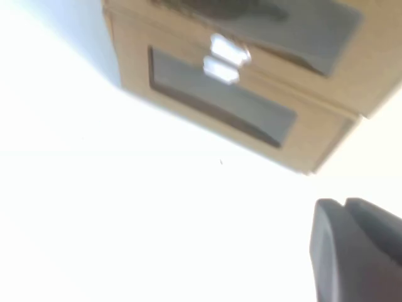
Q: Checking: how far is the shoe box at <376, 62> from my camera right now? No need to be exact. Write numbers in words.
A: twenty-eight centimetres
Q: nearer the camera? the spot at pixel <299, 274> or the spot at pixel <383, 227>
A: the spot at pixel <383, 227>
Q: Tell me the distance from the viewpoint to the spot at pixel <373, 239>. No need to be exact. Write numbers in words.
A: eight centimetres
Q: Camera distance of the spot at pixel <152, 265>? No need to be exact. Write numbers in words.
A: forty-one centimetres
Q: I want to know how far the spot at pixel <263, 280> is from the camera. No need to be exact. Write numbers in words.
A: forty centimetres
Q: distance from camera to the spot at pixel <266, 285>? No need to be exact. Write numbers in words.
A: thirty-nine centimetres
